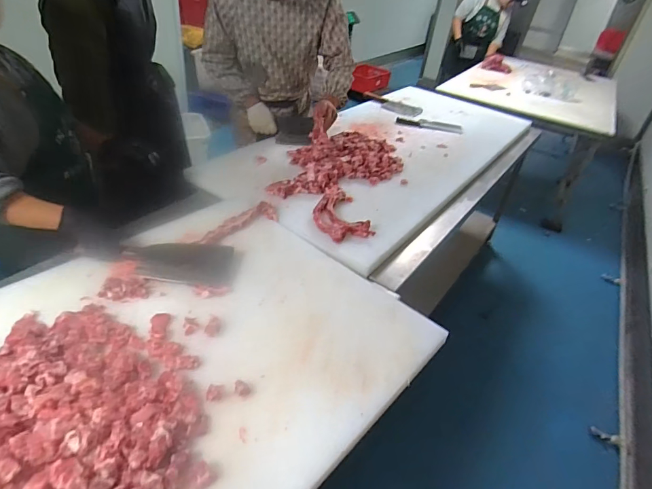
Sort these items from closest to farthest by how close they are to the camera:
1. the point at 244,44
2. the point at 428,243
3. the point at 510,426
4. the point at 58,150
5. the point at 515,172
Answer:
the point at 58,150, the point at 428,243, the point at 244,44, the point at 510,426, the point at 515,172

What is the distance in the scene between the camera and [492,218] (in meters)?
2.36

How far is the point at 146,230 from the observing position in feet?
3.58

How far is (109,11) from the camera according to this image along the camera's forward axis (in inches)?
45.41

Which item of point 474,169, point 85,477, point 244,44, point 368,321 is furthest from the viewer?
point 474,169

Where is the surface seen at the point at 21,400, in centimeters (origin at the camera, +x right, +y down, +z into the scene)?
(-49.9, 25.6, 66.8)

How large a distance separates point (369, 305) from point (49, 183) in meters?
0.84

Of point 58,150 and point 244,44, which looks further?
point 244,44

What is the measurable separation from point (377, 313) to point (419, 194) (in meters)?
0.63

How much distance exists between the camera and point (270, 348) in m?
0.85

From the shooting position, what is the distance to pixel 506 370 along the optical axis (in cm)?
194.5

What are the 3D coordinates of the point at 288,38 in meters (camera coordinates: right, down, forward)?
(-0.127, -0.707, 1.399)

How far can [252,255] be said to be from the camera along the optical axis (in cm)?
106.3

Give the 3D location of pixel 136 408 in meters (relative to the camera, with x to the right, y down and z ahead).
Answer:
(-0.320, 0.277, 0.688)

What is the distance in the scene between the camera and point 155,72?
143.1cm

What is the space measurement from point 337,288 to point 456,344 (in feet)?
4.27

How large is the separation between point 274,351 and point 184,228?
0.47 meters

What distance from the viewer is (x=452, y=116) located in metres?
2.03

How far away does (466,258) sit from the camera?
2311 mm

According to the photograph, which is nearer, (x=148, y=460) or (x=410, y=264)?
(x=148, y=460)

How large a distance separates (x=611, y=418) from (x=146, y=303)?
176.1 cm

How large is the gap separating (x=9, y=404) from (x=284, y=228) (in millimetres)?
719

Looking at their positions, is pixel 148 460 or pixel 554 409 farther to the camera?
pixel 554 409
